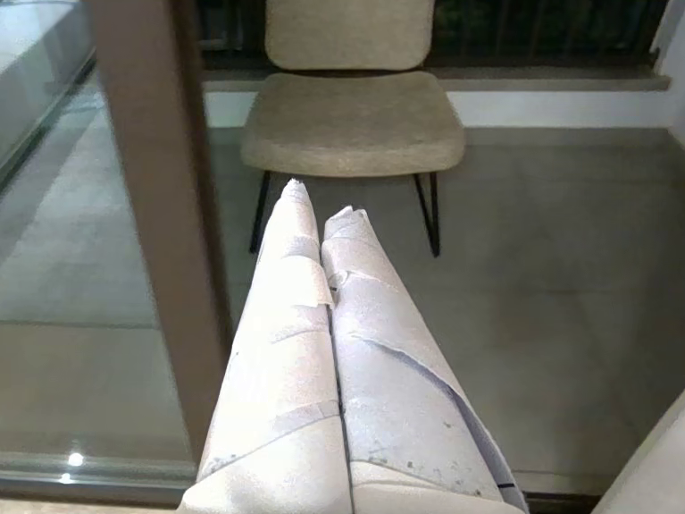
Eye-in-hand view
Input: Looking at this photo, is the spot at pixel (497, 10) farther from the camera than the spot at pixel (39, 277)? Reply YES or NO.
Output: YES
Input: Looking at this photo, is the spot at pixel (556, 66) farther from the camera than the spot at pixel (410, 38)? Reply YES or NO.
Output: YES
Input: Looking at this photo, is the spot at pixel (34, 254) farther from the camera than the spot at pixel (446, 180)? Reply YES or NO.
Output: NO
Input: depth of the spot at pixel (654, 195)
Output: 2.10 m
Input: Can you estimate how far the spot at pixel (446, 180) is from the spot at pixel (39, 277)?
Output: 1.62 m
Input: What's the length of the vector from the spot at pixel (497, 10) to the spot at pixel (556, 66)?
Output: 0.31 m
